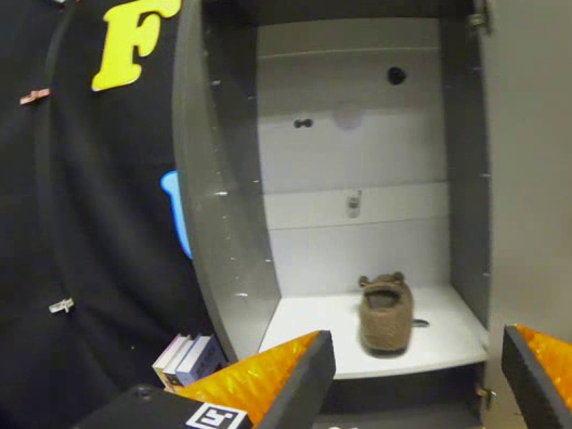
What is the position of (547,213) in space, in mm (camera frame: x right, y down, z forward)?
(219, 4, 243)

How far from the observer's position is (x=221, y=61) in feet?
1.490

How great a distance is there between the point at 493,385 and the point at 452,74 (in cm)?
55.8

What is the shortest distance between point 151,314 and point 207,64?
31.75 inches

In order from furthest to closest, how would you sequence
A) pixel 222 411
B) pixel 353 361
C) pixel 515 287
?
pixel 353 361
pixel 515 287
pixel 222 411

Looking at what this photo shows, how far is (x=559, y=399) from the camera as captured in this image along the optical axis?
2.62 inches

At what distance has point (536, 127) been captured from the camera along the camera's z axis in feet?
0.794

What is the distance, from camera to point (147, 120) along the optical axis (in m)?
0.824

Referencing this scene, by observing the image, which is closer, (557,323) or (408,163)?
(557,323)

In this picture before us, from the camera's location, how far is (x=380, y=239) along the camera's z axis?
65.3 cm

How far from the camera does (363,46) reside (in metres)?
0.584

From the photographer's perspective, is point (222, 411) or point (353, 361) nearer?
point (222, 411)

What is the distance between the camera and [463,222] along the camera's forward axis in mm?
527

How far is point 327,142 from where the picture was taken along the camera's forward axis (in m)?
0.636

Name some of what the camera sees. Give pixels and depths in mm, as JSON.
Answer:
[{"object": "brown fuzzy shoe", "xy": [385, 312], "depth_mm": 451}, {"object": "grey shoe cabinet", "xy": [229, 213], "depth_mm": 487}]

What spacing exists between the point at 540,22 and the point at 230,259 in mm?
463

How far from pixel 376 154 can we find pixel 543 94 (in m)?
0.403

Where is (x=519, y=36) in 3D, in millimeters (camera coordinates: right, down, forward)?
(201, -193, 235)
